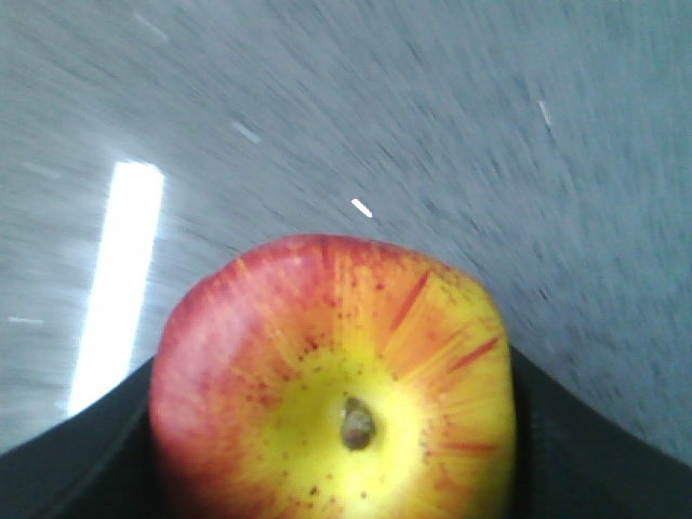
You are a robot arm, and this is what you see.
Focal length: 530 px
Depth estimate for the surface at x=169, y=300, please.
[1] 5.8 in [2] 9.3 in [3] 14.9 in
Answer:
2
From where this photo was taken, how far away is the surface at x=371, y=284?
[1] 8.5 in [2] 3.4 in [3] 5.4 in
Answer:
2
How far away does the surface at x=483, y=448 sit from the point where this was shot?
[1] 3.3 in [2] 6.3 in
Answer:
1
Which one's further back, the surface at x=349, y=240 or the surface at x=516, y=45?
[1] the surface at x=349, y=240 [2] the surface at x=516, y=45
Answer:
2
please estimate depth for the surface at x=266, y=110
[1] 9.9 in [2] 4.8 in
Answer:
1
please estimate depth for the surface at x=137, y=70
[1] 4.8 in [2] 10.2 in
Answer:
2
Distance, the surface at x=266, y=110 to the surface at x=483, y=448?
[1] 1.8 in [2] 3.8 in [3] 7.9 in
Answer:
3
